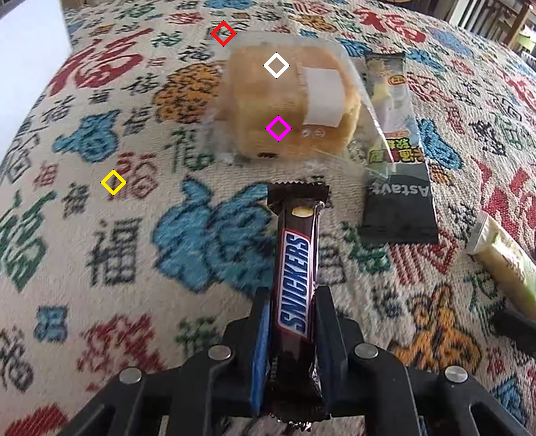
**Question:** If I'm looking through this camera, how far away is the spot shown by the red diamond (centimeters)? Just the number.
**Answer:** 26.9

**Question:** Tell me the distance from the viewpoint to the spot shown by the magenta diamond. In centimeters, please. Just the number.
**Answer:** 14.9

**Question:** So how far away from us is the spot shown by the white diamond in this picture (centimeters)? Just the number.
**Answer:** 14.5

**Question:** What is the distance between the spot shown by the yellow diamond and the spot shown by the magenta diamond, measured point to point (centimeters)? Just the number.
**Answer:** 10.5

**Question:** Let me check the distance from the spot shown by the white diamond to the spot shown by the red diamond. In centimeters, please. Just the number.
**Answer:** 17.7

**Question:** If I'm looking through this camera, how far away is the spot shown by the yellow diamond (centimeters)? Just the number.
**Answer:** 16.2

